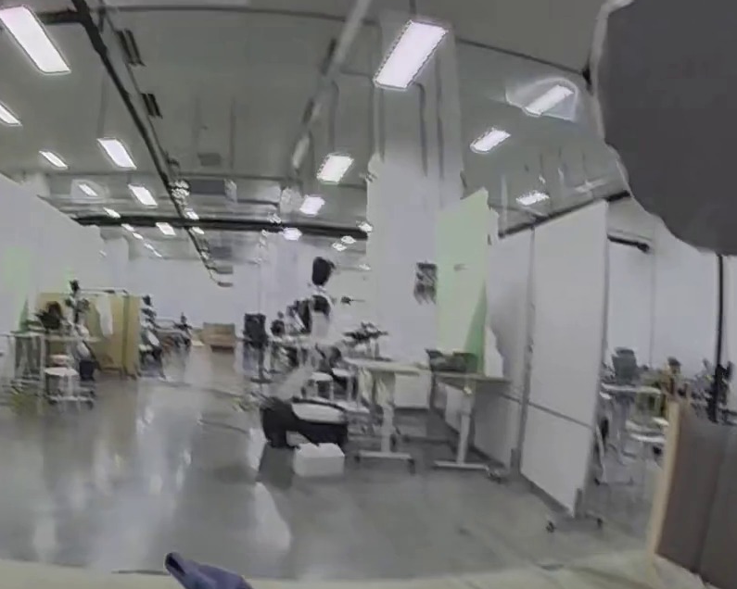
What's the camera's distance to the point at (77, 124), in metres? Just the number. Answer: 6.655
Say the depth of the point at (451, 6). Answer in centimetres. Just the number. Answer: 578.9
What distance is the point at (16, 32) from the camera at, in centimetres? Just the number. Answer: 339.0
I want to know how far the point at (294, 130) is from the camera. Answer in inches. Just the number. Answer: 314.4
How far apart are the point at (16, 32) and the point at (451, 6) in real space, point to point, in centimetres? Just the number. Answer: 467.2
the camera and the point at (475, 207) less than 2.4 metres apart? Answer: no
